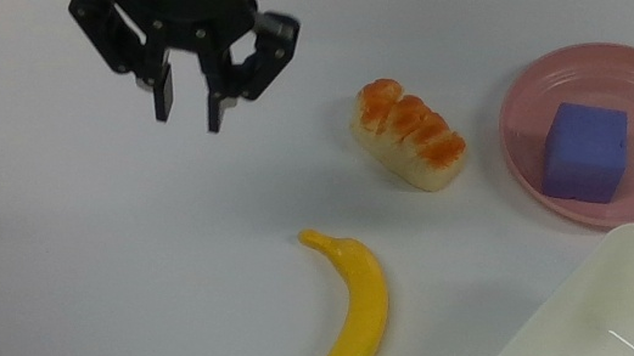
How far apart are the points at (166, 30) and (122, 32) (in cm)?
5.8
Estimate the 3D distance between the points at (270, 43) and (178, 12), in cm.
6.9
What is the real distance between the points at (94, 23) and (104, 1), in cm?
1.5
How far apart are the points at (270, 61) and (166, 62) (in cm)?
8.6
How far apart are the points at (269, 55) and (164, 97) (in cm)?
10.5
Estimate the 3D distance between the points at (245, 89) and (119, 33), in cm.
8.6
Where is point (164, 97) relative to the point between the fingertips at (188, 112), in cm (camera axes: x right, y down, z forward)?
-1.4, -0.8, -0.8
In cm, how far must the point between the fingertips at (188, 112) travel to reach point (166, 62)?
4.0
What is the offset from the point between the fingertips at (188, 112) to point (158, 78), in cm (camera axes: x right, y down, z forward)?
-1.2, -1.4, -3.7
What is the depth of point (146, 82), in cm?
68.5
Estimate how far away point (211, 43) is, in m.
0.634
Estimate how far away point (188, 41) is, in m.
0.648
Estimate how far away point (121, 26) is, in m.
0.671
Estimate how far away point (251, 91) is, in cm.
67.8
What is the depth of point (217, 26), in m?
0.632
